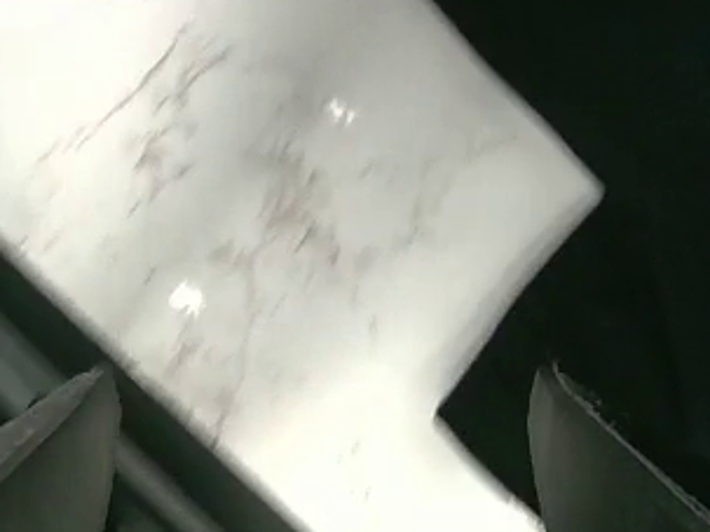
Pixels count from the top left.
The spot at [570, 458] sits 12.6 cm from the camera.
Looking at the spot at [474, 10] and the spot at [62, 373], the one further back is the spot at [62, 373].
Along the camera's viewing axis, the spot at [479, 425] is 25.9 cm out.
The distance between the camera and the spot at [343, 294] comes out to 26.8 cm.
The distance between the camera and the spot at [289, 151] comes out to 26.4 cm.
